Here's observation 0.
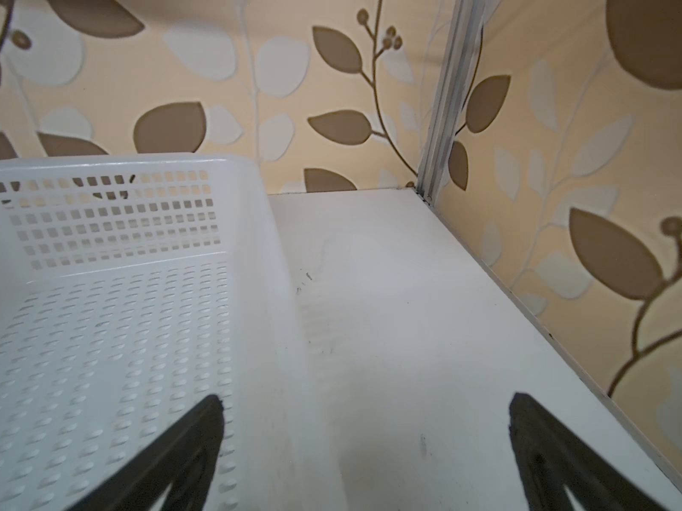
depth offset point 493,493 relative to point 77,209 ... -4.3 inches
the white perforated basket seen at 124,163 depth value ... 11.5 inches
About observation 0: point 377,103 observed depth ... 18.5 inches
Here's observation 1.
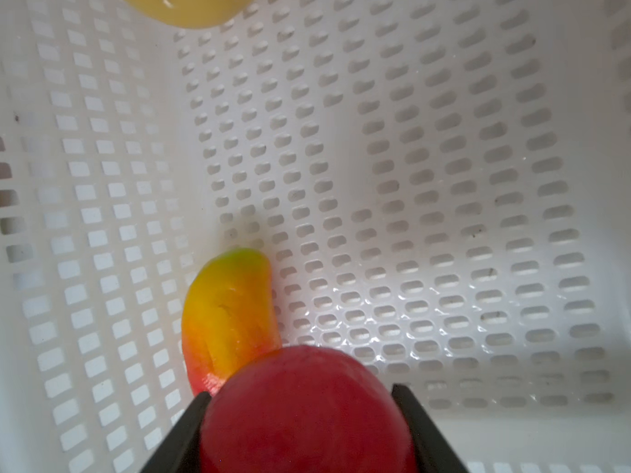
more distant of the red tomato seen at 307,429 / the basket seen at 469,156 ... The basket
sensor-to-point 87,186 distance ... 5.5 inches
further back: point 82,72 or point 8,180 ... Point 82,72
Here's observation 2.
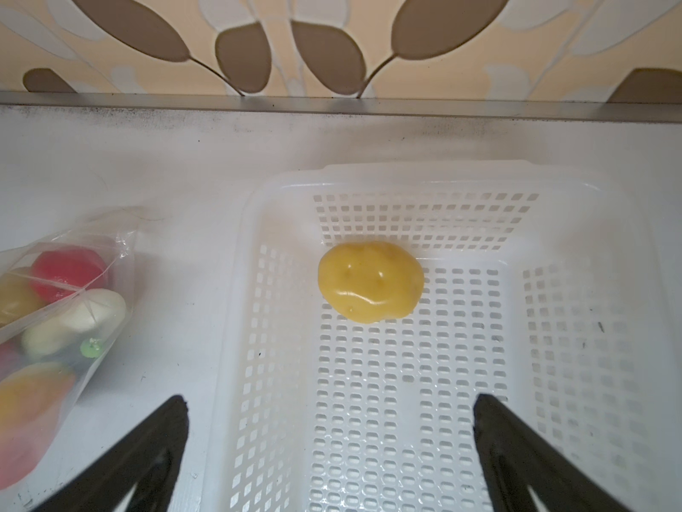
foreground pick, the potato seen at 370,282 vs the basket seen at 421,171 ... The basket
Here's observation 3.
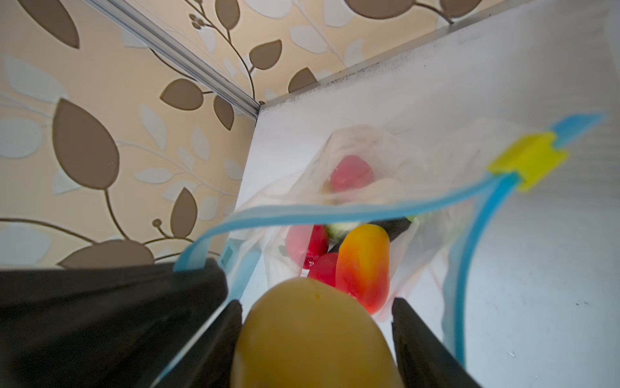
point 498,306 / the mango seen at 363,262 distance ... 5.6 inches
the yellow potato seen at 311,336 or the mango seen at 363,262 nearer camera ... The yellow potato
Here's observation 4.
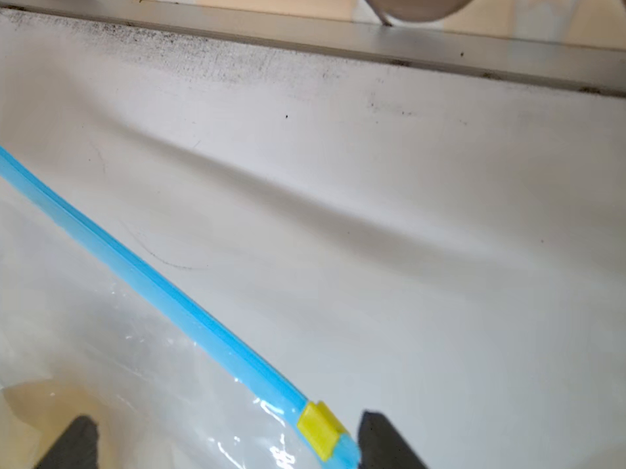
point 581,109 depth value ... 9.2 inches
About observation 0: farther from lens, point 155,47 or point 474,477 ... Point 155,47
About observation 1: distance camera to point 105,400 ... 5.2 inches
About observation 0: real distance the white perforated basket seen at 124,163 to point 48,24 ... 8.3 inches
